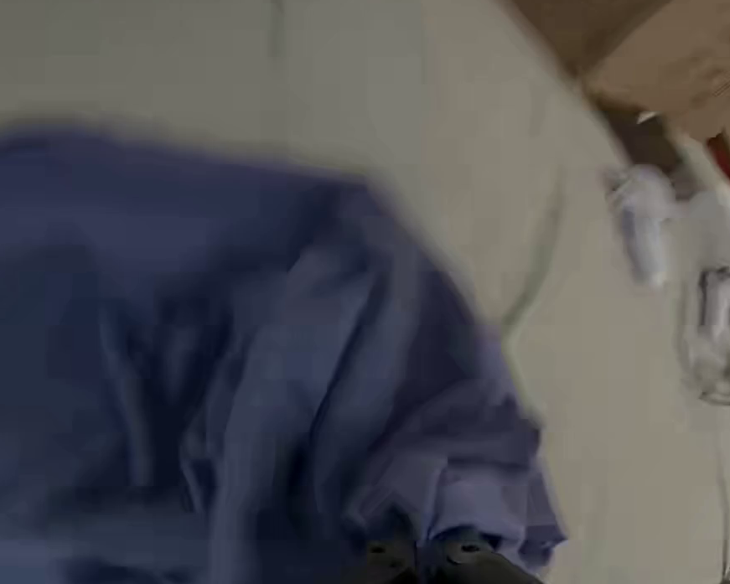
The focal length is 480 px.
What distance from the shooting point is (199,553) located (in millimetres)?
146

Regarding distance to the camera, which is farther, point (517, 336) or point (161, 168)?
point (517, 336)

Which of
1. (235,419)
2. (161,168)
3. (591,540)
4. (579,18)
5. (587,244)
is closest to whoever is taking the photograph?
(235,419)

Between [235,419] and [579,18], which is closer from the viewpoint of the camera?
[235,419]

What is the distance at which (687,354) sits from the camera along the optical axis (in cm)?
39.0

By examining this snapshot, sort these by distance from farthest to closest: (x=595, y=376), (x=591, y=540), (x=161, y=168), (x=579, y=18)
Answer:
(x=579, y=18), (x=595, y=376), (x=591, y=540), (x=161, y=168)

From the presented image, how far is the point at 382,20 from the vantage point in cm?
33.5

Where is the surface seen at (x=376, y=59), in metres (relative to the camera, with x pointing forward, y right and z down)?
(0.314, 0.005, -0.165)

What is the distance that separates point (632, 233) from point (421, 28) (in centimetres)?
27.0

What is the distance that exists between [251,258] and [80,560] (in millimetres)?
141

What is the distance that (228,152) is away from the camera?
23.2 cm

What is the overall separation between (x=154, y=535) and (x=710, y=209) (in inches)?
25.72

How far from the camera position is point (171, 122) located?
22.6cm

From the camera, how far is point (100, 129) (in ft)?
0.679

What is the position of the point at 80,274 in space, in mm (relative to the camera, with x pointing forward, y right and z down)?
(175, -117, -9)

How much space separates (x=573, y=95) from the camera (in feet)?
1.458

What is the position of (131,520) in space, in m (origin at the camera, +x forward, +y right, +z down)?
(0.143, -0.085, 0.078)

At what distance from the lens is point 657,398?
1.115ft

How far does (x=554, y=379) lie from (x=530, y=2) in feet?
1.687

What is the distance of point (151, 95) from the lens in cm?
22.6

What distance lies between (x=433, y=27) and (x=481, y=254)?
21.6 centimetres

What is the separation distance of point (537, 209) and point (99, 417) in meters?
0.309

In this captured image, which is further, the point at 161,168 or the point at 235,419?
the point at 161,168
